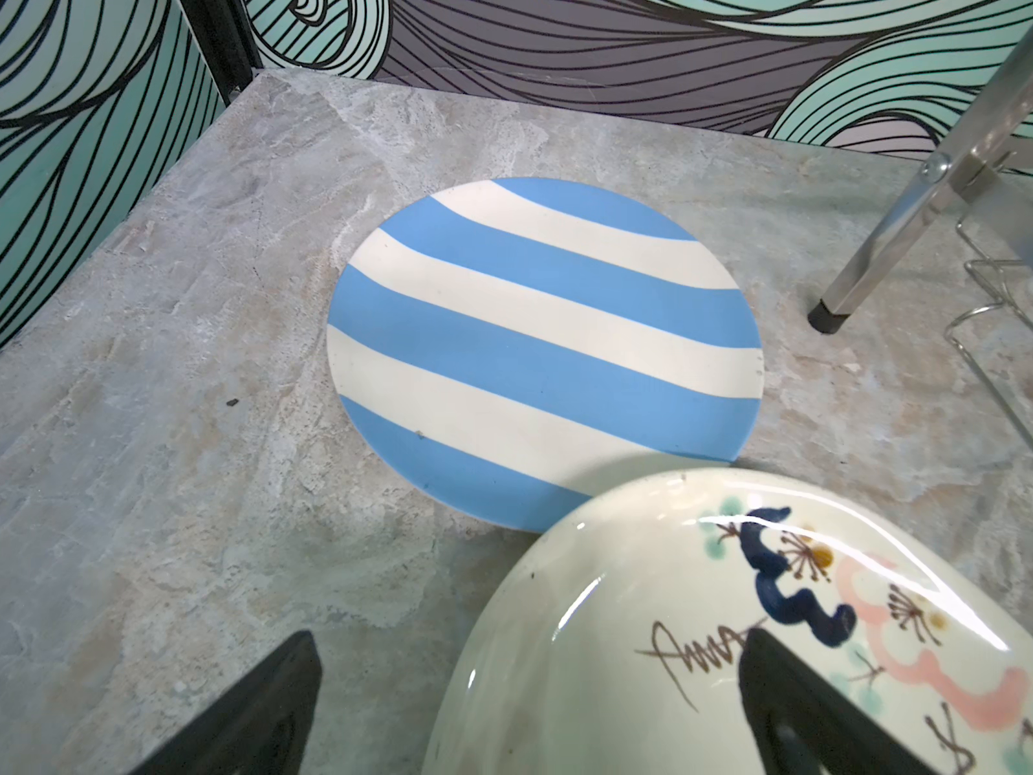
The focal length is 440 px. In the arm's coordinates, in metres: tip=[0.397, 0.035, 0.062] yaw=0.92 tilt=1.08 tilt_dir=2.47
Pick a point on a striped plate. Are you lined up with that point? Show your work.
Striped plate: at (544, 352)
Going straight down, the gripper lands at: (518, 668)
Offset right in the picture ≈ 0.012 m
Offset up in the picture ≈ 0.120 m
Picture right, in the arm's axes = (cos(yaw), sin(yaw)) = (cos(0.92), sin(0.92)) = (0.606, 0.796)
Picture up, in the arm's axes = (-sin(yaw), cos(yaw)) = (-0.796, 0.606)
Move = offset right × picture right + offset up × picture up = 0.012 × (0.606, 0.796) + 0.120 × (-0.796, 0.606) = (-0.088, 0.082) m
Goal = tip + move = (0.397, 0.035) + (-0.088, 0.082) = (0.309, 0.117) m
Distance to move = √((-0.088)² + 0.082²) = 0.120 m
Lined up (within 0.02 m)? 0.120 ≥ 0.02, so no
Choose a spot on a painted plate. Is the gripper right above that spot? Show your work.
Painted plate: at (596, 668)
Going straight down, the gripper lands at: (518, 668)
Offset right in the picture ≈ 0.025 m
Offset up in the picture ≈ 0.000 m
Picture right, in the arm's axes = (cos(yaw), sin(yaw)) = (cos(0.92), sin(0.92)) = (0.606, 0.796)
Picture up, in the arm's axes = (-sin(yaw), cos(yaw)) = (-0.796, 0.606)
Move = offset right × picture right + offset up × picture up = 0.025 × (0.606, 0.796) + 0.000 × (-0.796, 0.606) = (0.015, 0.020) m
Goal = tip + move = (0.397, 0.035) + (0.015, 0.020) = (0.412, 0.055) m
Distance to move = √(0.015² + 0.020²) = 0.025 m
Lined up (within 0.02 m)? 0.025 ≥ 0.02, so no
